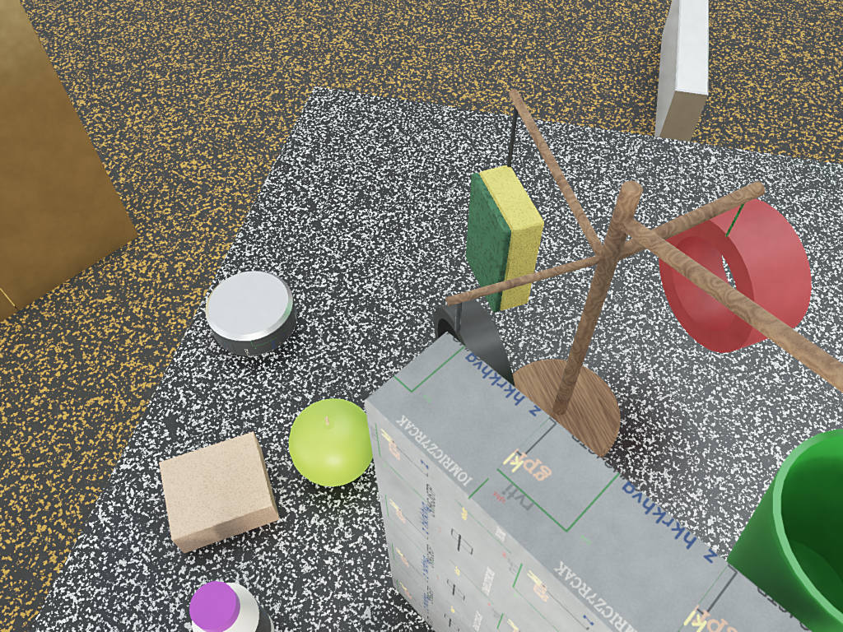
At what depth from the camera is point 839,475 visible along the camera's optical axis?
0.315 metres

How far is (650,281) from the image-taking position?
0.733 meters

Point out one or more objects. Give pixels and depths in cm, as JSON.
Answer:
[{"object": "bottle", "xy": [227, 610], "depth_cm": 45.2}]

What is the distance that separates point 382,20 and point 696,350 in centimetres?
208.8

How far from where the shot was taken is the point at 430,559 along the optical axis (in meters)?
0.398

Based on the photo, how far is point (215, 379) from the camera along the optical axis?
0.669 meters

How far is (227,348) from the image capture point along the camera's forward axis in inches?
26.69

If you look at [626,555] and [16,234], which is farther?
[16,234]

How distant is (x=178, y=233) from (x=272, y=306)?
1.311m

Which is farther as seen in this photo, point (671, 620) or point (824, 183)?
point (824, 183)

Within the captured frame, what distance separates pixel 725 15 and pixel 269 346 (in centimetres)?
239.4

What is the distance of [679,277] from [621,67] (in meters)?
1.919

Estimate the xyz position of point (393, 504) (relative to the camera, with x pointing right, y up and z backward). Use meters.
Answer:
(-0.016, -0.103, -0.382)

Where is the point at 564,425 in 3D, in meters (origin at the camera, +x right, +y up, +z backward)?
(0.128, -0.097, -0.623)

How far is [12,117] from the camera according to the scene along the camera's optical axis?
1433 millimetres

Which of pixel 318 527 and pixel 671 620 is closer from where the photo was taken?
pixel 671 620

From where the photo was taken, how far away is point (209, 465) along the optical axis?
1.905 feet

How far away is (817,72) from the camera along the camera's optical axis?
2246 millimetres
